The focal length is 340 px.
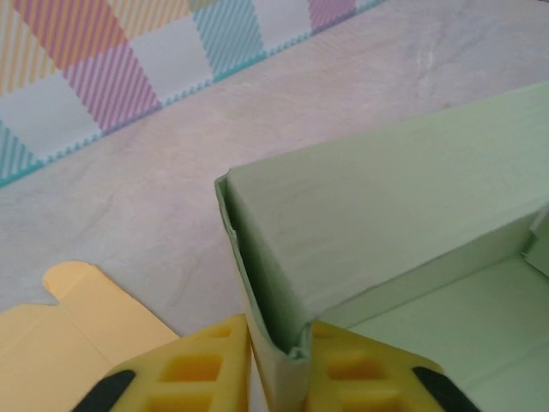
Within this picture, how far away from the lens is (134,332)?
0.241m

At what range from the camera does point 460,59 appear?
37.6 centimetres

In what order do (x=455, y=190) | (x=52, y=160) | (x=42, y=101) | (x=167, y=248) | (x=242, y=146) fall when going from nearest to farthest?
(x=455, y=190)
(x=167, y=248)
(x=242, y=146)
(x=42, y=101)
(x=52, y=160)

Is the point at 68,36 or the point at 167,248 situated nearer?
the point at 167,248

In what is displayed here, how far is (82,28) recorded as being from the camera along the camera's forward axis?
1.249ft

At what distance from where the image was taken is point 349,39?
1.510 ft

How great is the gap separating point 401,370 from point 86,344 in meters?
0.250

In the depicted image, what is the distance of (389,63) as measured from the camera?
1.317 ft

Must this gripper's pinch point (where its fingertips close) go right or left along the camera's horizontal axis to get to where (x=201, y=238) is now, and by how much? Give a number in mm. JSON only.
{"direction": "left", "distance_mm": 59}

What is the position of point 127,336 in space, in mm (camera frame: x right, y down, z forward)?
(-102, 93, 241)

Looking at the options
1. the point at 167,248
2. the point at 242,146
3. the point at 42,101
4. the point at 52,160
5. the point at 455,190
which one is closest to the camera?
the point at 455,190

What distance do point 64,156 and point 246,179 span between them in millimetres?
437

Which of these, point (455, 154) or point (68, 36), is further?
point (68, 36)

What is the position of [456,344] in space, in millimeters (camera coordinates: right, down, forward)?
(105, 77, 187)

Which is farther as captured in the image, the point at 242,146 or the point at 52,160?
the point at 52,160

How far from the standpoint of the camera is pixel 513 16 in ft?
1.353

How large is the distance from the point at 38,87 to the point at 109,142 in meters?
0.098

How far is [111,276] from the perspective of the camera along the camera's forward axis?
10.98 inches

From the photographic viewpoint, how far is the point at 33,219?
1.146 ft

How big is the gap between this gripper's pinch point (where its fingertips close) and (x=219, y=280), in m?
0.169

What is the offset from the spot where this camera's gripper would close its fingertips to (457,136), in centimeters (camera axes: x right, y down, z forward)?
(6.1, -5.9, 1.7)

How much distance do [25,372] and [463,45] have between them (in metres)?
0.531

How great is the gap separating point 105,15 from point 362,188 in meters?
0.420

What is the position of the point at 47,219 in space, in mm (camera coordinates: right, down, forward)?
(-229, 13, 344)

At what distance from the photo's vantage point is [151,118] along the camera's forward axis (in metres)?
0.430

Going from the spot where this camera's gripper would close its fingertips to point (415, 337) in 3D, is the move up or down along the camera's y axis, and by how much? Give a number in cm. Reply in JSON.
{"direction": "down", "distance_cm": 3.9}

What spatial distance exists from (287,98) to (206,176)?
0.143m
